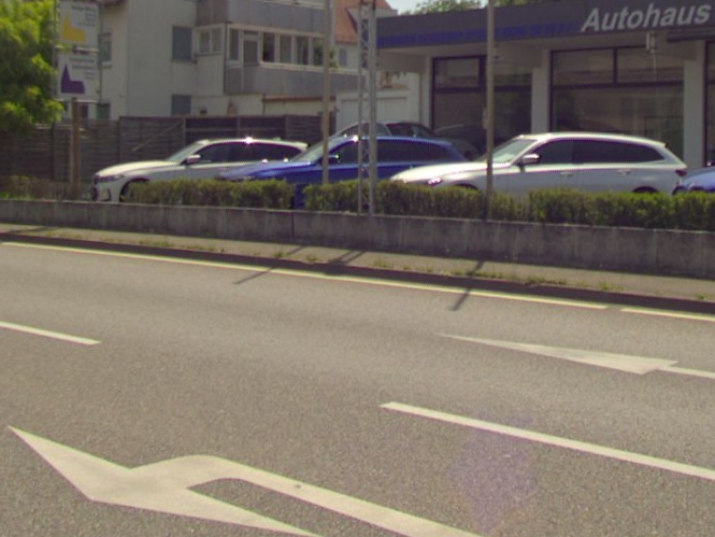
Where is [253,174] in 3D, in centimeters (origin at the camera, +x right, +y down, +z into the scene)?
(-171, -152, 1781)

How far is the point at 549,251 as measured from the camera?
11.8 metres

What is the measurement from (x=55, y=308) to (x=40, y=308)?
0.60ft

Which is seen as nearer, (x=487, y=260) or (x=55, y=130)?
(x=487, y=260)

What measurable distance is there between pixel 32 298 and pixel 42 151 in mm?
13721

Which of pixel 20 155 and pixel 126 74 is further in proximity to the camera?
pixel 126 74

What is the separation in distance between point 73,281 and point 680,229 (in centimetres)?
670

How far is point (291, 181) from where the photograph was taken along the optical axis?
17926mm

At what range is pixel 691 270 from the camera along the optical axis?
10.6 metres

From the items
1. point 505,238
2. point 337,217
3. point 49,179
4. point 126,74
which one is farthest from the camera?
point 126,74

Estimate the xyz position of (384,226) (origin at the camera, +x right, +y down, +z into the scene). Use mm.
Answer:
(352, -523, 13554)

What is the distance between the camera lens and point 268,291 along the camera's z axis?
1110cm

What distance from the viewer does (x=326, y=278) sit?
1213cm

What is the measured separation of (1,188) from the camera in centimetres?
2078

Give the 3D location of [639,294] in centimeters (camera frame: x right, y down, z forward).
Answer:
(252, 22, 957)

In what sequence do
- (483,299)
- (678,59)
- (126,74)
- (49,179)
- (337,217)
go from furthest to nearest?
(126,74) > (49,179) > (678,59) > (337,217) > (483,299)

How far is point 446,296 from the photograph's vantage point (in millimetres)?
10432

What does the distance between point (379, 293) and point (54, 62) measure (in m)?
10.3

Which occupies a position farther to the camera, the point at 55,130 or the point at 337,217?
the point at 55,130

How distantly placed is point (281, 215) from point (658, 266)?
18.7 ft

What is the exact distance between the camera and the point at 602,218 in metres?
11.5

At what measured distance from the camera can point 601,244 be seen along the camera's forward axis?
11364mm

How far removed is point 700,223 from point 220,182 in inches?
371
